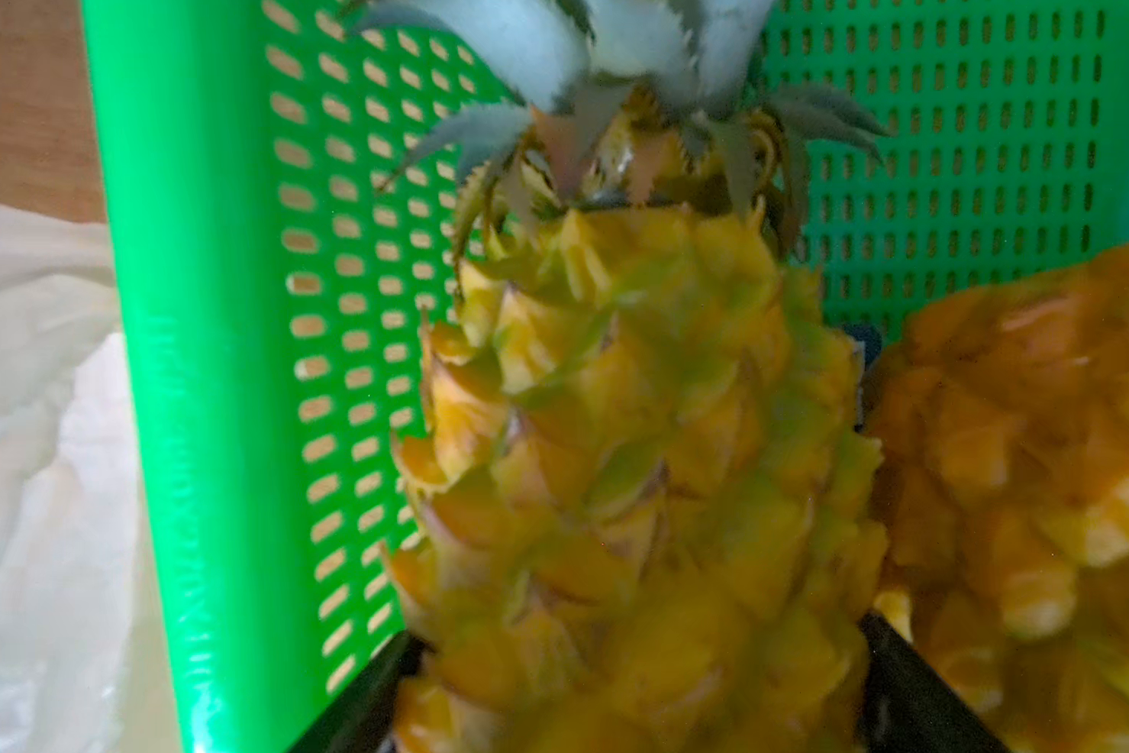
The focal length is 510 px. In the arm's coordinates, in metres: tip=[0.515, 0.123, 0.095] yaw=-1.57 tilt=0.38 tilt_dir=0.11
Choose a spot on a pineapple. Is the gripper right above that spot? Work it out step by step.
Pineapple: at (1108, 420)
Going straight down, the gripper lands at: (634, 498)
Gap right in the picture ≈ 0.073 m
Gap up in the picture ≈ 0.044 m
Picture right, in the arm's axes = (cos(yaw), sin(yaw)) = (cos(-1.57), sin(-1.57)) = (0.001, -1.000)
Picture up, in the arm's axes = (-sin(yaw), cos(yaw)) = (1.000, 0.001)
Move = gap right · picture right + gap up · picture up = 0.073 · (0.001, -1.000) + 0.044 · (1.000, 0.001) = (0.044, -0.073) m
Goal = tip + move = (0.515, 0.123) + (0.044, -0.073) = (0.559, 0.050) m
Distance to move = √(0.044² + (-0.073)²) = 0.085 m
Lined up (within 0.02 m)? 0.085 ≥ 0.02, so no
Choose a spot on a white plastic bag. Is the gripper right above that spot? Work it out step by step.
White plastic bag: at (24, 678)
Going straight down, the gripper lands at: (634, 498)
Gap right in the picture ≈ -0.237 m
Gap up in the picture ≈ -0.077 m
Picture right, in the arm's axes = (cos(yaw), sin(yaw)) = (cos(-1.57), sin(-1.57)) = (0.001, -1.000)
Picture up, in the arm's axes = (-sin(yaw), cos(yaw)) = (1.000, 0.001)
Move = gap right · picture right + gap up · picture up = -0.237 · (0.001, -1.000) + (-0.077) · (1.000, 0.001) = (-0.077, 0.237) m
Goal = tip + move = (0.515, 0.123) + (-0.077, 0.237) = (0.438, 0.360) m
Distance to move = √((-0.077)² + 0.237²) = 0.249 m
Lined up (within 0.02 m)? 0.249 ≥ 0.02, so no
